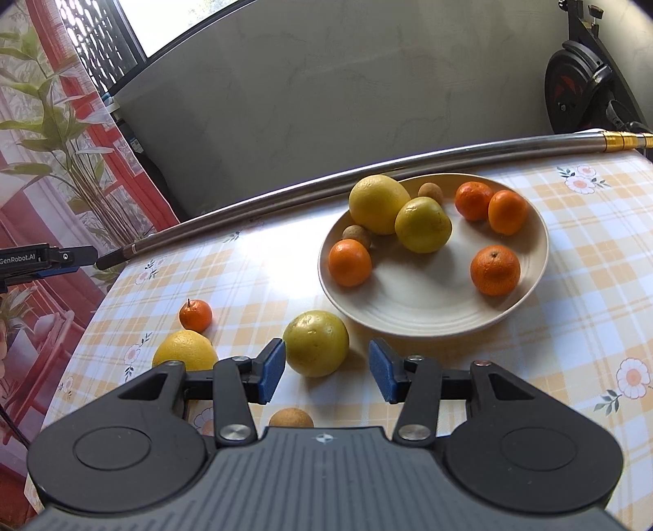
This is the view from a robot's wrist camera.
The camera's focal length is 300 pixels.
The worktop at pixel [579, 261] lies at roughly 18.5 cm from the camera.
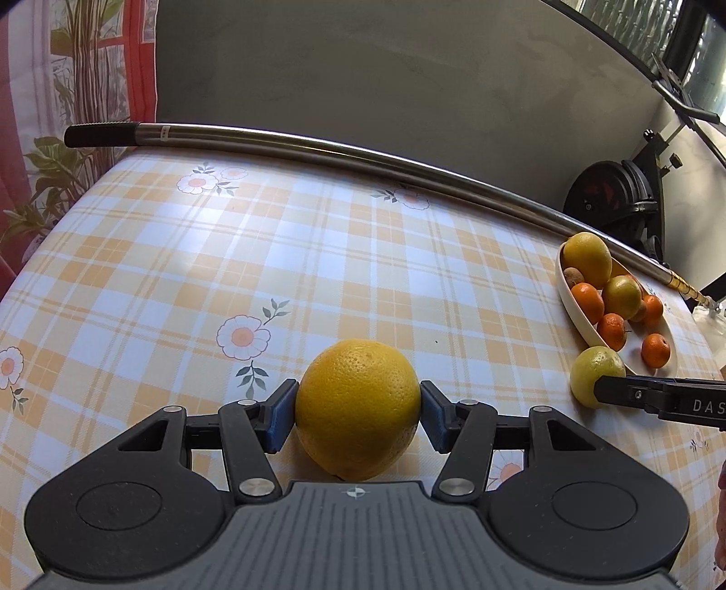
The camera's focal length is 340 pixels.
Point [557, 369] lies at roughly 23.0 cm from the camera.
